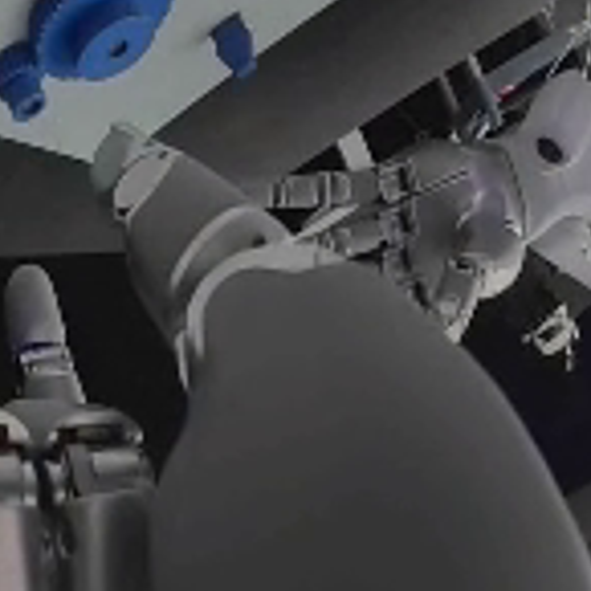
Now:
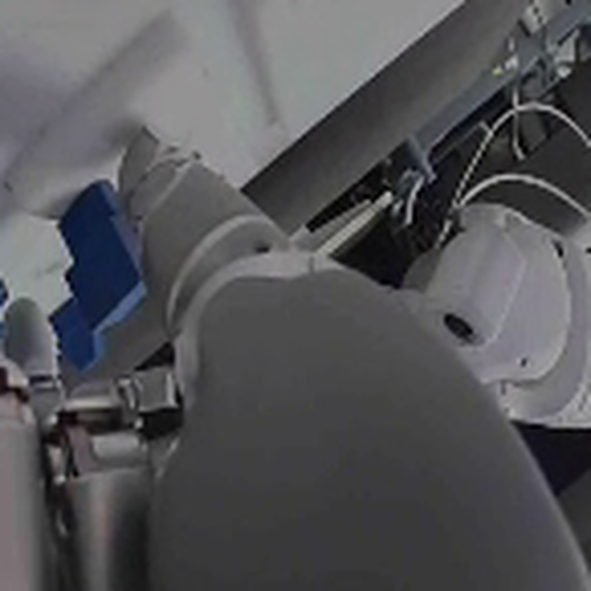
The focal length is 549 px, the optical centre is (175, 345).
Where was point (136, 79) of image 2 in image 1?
out of view
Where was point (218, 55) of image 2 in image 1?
out of view
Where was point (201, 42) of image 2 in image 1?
out of view
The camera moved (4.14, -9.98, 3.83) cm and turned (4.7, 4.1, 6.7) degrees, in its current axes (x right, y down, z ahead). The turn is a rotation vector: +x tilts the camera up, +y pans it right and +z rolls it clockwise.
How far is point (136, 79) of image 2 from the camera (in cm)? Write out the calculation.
Match in image 1: out of view, so can't triangulate
Estimated depth ~ 11.4 cm
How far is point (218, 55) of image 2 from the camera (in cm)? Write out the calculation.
Match in image 1: out of view, so can't triangulate
Estimated depth ~ 13.8 cm
